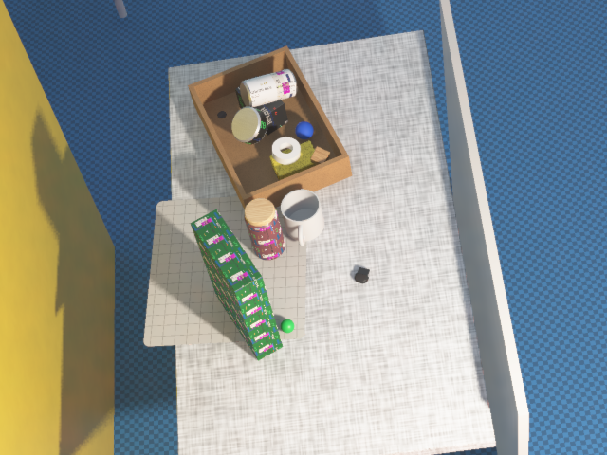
Is the mug at (303, 215) nearer the camera than the box at (237, 284), or is it the reverse?

the box

How long would a straight line from the box at (237, 284) to the ball at (303, 130) be, in feet? A rough figure will do.

2 feet

How far do you reckon the cube at (320, 155) is from the point at (16, 442), in feet? A rough figure will do.

3 feet

Can you tell me which is farther away, the point at (580, 93) or the ball at (303, 130)?

the point at (580, 93)

Need the closer of the point at (211, 51) and the point at (195, 435) to the camera.

the point at (195, 435)

What's the range from the camera to the cube at (320, 155), in feet? A rough figure will do.

10 feet

the point at (321, 185) further than 20 feet from cam
Return a boolean.

false

Measure the point at (321, 185) to the point at (195, 435), straight line. Answer in feet. A rough figure will do.

2 feet

